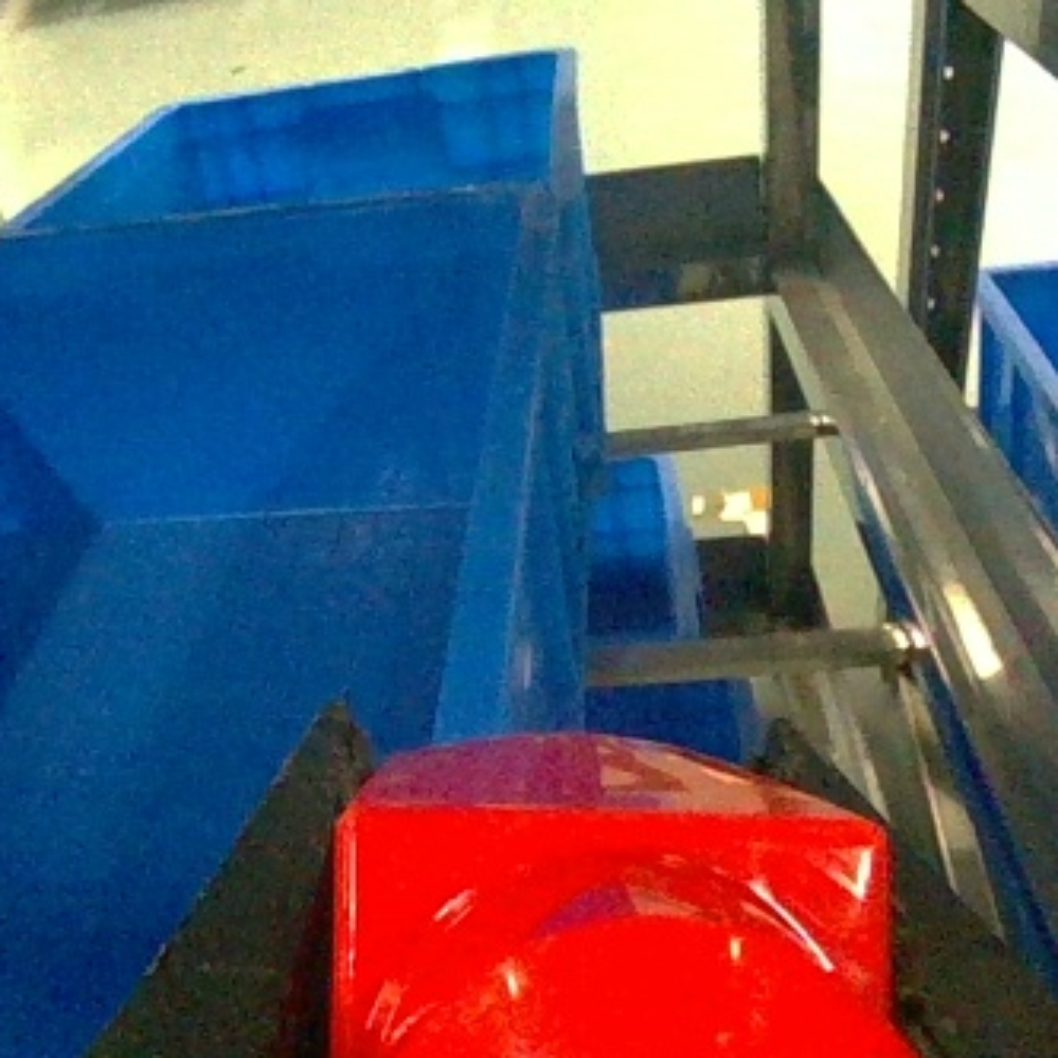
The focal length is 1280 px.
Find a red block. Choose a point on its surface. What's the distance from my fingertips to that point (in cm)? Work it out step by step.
Where the fingertips would meet: pixel (550, 751), depth ≈ 10.1 cm
Red block: pixel (614, 948), depth ≈ 6.5 cm
Ahead = object depth − fingertip depth = 6.5 − 10.1 = -3.6 cm
Right of the fingertips ≈ 0.0 cm
Down from the fingertips ≈ 0.2 cm
Distance = √(ahead² + right² + down²) = √((-3.6)² + 0.0² + 0.2²) = 3.6 cm
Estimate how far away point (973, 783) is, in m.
0.530
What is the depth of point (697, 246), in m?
0.994
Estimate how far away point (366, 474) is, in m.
0.629
